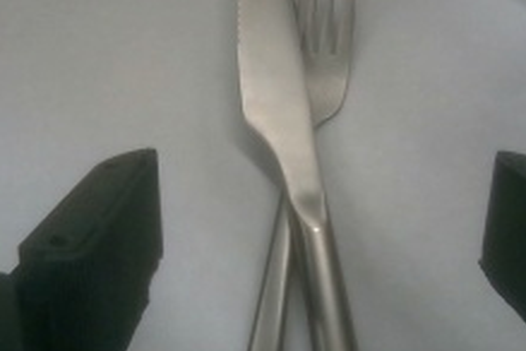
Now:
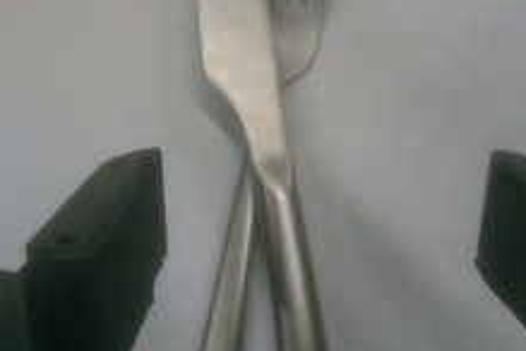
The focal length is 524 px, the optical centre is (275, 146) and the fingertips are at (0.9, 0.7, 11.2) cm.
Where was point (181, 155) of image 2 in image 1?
[219, 191]
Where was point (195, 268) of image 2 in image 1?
[236, 297]
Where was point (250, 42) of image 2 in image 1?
[285, 88]
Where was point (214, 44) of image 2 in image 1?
[253, 91]
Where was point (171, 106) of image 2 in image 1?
[210, 147]
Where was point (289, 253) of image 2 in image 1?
[324, 282]
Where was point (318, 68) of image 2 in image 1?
[347, 111]
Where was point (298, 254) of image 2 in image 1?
[332, 283]
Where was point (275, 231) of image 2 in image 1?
[310, 262]
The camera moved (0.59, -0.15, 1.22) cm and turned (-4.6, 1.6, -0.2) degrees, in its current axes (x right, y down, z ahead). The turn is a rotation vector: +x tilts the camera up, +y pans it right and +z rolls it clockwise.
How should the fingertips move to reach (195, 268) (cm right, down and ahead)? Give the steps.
Same point in image 1: (236, 297)
Lens distortion: small
With the camera's turn undone = (236, 297) rotated by (4.6, -1.6, 0.2) degrees = (222, 253)
Parallax in x = 222 - 195 = 27 px
Pixels from centre = 222 - 275 = -53 px
Depth = (focal length * move right - pixels from centre * move ahead) / parallax = (524 * 0.59 - (-53) * 1.22) / 27 = (309.16 - (-64.66)) / 27 = 373.82 / 27 = 13.8 cm
Right of the camera = (x - centre x) * depth / focal length = (195 - 275) * 13.8 / 524 = -2.1 cm
Down from the camera = (y - centre y) * depth / focal length = (268 - 146) * 13.8 / 524 = 3.2 cm
From the fingertips = (right, down, depth) - fingertips = (-2.1, 3.2, 13.8) - (0.9, 0.7, 11.2) = (-3.0, 2.5, 2.6) cm
Would the fingertips close on that exact spot? no
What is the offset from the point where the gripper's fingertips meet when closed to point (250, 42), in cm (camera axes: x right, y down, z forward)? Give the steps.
Same point in image 1: (285, 88)
Lens distortion: small
With the camera's turn undone = (285, 88) rotated by (4.6, -1.6, 0.2) degrees = (271, 45)
Parallax in x = 271 - 250 = 21 px
Pixels from centre = 271 - 275 = -4 px
Depth = (focal length * move right - pixels from centre * move ahead) / parallax = (524 * 0.59 - (-4) * 1.22) / 21 = (309.16 - (-4.88)) / 21 = 314.04 / 21 = 15.0 cm
Right of the camera = (x - centre x) * depth / focal length = (250 - 275) * 15.0 / 524 = -0.7 cm
Down from the camera = (y - centre y) * depth / focal length = (42 - 146) * 15.0 / 524 = -3.0 cm
From the fingertips = (right, down, depth) - fingertips = (-0.7, -3.0, 15.0) - (0.9, 0.7, 11.2) = (-1.6, -3.7, 3.8) cm
Would the fingertips close on that exact spot? no
